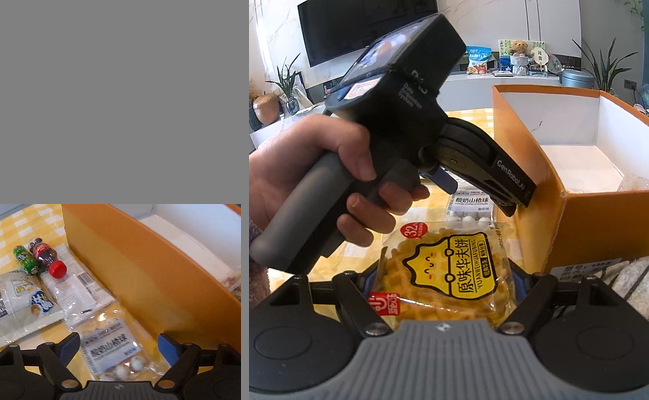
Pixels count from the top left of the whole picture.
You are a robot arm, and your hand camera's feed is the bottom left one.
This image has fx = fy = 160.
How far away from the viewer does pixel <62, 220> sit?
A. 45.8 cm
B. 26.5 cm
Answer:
B
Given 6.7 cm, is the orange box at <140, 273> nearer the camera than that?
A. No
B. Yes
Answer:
A
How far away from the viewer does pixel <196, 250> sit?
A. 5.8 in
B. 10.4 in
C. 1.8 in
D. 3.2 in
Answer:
B
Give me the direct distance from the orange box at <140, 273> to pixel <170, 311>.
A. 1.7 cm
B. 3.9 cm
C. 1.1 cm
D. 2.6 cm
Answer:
B
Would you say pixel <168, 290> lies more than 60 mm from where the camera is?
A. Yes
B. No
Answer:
A
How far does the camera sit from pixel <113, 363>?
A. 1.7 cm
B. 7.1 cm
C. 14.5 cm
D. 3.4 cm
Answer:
C
